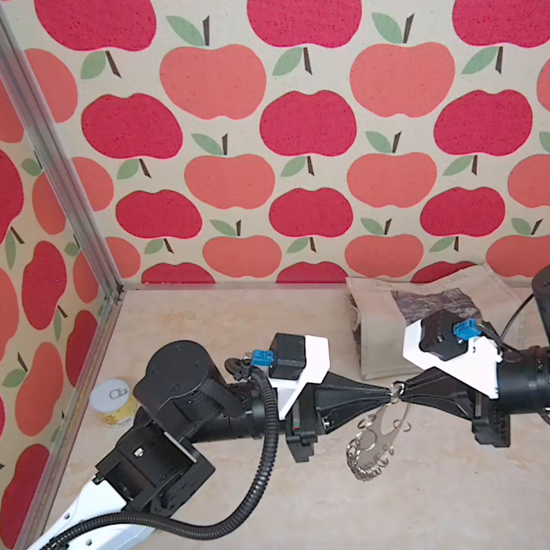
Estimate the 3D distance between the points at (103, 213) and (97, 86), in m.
0.289
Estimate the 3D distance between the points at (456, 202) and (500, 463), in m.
0.562
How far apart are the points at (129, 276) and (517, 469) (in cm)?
100.0
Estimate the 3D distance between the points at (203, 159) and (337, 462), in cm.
65.7
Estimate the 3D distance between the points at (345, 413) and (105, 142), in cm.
81.6
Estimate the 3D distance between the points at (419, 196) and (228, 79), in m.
0.451
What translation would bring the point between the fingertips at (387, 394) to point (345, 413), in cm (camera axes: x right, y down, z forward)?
-4.3, 2.0, 1.0
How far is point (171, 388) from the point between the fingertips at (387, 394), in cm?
20.9
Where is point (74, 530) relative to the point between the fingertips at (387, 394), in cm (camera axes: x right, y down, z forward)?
-27.7, 10.7, -7.4
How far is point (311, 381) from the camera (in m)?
0.434
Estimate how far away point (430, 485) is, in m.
0.923
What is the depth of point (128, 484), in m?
0.456
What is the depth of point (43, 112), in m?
0.943
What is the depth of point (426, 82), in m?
0.931
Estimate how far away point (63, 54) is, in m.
0.883
